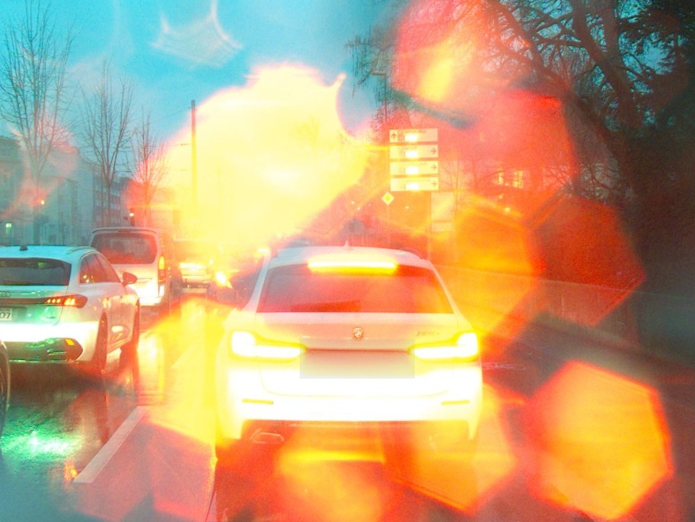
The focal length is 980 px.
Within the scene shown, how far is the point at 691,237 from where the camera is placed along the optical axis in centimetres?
1497

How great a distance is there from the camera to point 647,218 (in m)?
17.0

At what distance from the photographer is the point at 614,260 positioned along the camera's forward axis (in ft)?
61.9

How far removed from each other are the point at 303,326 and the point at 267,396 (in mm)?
464

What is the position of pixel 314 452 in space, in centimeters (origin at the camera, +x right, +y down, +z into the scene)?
(-20, 112, 606)

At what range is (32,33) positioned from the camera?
23470 mm

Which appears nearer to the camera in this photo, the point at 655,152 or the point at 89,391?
the point at 89,391

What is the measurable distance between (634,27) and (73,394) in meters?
9.85

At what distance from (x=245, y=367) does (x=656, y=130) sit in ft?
34.1

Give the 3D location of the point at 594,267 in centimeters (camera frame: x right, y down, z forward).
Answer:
(466, 12, 1880)

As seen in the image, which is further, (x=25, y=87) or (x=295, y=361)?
(x=25, y=87)

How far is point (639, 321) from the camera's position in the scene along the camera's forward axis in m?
13.2

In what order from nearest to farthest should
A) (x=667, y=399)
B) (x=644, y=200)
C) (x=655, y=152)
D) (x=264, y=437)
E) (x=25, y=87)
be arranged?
(x=264, y=437) < (x=667, y=399) < (x=655, y=152) < (x=644, y=200) < (x=25, y=87)

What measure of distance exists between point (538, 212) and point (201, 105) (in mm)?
39711

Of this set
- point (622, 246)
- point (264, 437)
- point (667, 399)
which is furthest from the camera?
point (622, 246)

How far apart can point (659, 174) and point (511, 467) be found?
10.7 meters

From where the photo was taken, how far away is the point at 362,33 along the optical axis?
35.5 metres

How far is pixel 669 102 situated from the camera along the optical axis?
48.7ft

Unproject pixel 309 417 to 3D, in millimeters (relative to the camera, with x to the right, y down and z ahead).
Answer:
(-234, 916, 6072)

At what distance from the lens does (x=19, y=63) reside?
23.2 meters

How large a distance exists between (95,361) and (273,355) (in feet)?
16.6

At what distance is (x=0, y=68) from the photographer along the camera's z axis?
23780 mm

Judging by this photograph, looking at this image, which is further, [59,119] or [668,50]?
[59,119]
